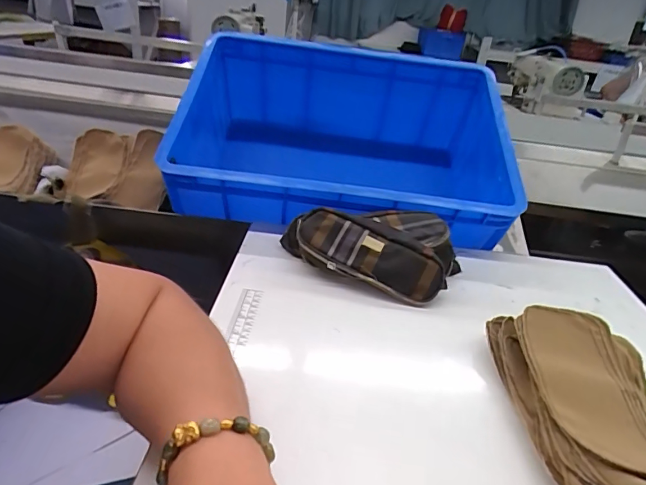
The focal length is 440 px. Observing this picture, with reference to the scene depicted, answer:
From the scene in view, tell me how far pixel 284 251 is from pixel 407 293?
171 mm

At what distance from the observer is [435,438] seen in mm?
409

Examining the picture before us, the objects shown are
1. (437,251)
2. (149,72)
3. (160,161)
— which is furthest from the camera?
(149,72)

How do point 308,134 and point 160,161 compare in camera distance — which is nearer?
point 160,161

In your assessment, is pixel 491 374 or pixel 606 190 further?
pixel 606 190

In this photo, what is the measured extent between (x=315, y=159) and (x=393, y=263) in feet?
1.450

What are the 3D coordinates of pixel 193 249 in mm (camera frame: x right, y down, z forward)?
(-198, 11, 668)

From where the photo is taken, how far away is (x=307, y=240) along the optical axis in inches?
20.76

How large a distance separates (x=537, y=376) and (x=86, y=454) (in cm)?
67.1

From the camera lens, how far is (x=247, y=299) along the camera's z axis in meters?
0.485

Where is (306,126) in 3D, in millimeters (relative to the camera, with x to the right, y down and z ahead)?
(-35, -252, 946)

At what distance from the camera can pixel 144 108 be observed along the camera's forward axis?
940mm

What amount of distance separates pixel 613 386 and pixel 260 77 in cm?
73.3

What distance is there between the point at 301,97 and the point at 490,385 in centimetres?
68.7

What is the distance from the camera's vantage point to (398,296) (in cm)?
50.9

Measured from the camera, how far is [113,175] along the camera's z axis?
750 millimetres

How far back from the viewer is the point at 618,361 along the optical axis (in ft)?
1.309

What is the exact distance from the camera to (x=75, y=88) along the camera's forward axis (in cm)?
94.3

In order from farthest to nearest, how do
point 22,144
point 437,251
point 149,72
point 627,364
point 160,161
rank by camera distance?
point 149,72 > point 22,144 > point 160,161 > point 437,251 > point 627,364

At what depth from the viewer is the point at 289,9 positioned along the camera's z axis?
1.690 metres

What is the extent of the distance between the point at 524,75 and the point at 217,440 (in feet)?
7.161

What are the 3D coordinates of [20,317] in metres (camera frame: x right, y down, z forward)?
(-0.171, 0.042, 0.246)

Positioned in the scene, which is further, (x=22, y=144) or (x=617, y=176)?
(x=617, y=176)
